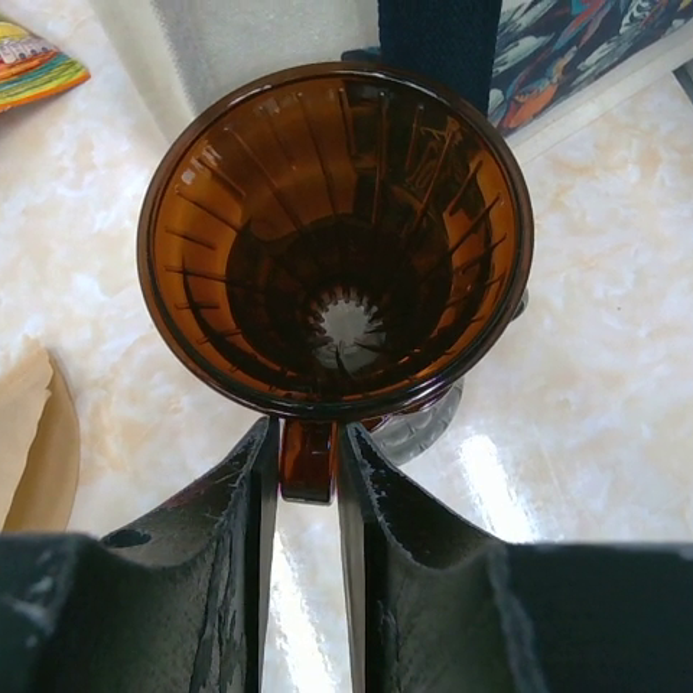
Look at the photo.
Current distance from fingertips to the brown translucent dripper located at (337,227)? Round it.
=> 8 cm.
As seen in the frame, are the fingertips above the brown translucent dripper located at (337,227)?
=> No.
